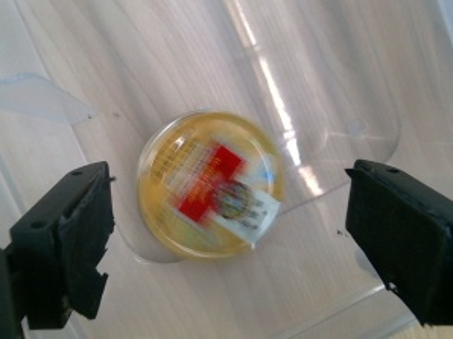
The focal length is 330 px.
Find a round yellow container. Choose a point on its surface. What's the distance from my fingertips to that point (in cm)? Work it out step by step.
Where the fingertips would meet: pixel (227, 176), depth ≈ 11.2 cm
Round yellow container: pixel (210, 167), depth ≈ 16.6 cm
Ahead = object depth - fingertip depth = 16.6 - 11.2 = 5.4 cm
Right of the fingertips ≈ -0.4 cm
Down from the fingertips ≈ -0.1 cm
Total distance = √(ahead² + right² + down²) = √(5.4² + (-0.4)² + (-0.1)²) = 5.4 cm
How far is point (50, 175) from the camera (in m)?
0.17
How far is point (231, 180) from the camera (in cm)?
16.7
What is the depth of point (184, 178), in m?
0.17
